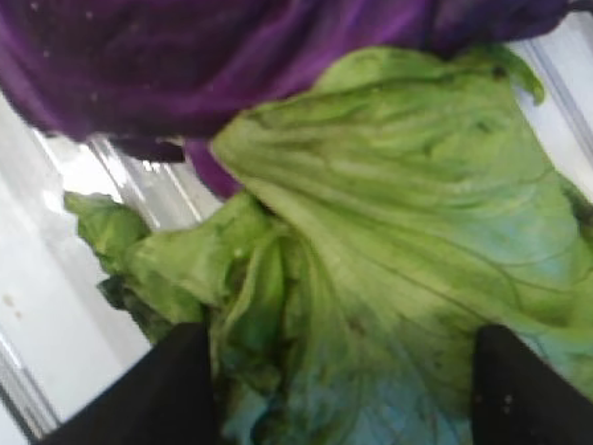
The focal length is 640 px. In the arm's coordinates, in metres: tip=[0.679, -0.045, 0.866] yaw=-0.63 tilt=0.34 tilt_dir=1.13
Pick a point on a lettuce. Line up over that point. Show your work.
Lettuce: at (420, 294)
Going straight down, the gripper lands at: (342, 374)
Offset right in the image ~ 0.014 m
Offset up in the image ~ 0.015 m
Image right, in the arm's axes = (cos(yaw), sin(yaw)) = (cos(-0.63), sin(-0.63)) = (0.808, -0.589)
Image up, in the arm's axes = (-sin(yaw), cos(yaw)) = (0.589, 0.808)
Move = offset right * image right + offset up * image up = 0.014 * (0.808, -0.589) + 0.015 * (0.589, 0.808) = (0.020, 0.004) m
New position = tip + move = (0.679, -0.045) + (0.020, 0.004) = (0.699, -0.041) m
Length of the move = sqrt(0.020**2 + 0.004**2) = 0.02040 m
Lined up before moving (within 0.02 m)? 0.02040 >= 0.02, so no
